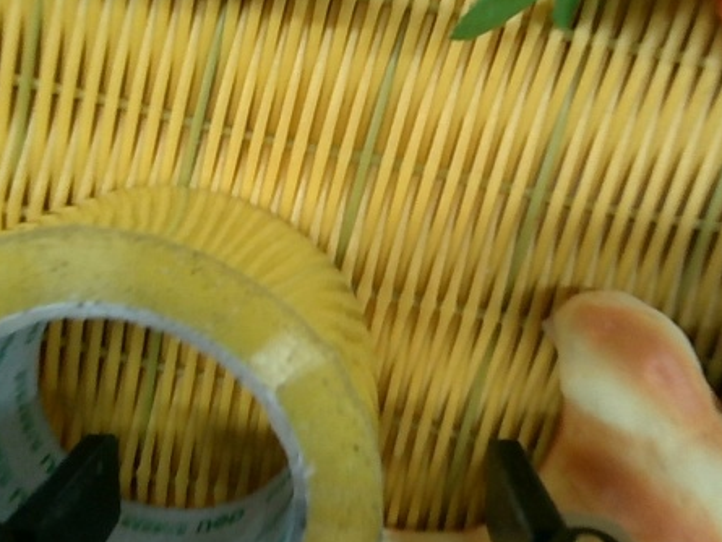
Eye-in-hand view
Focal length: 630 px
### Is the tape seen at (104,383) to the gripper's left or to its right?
Left.

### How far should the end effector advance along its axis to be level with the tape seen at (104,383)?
0.5 in.

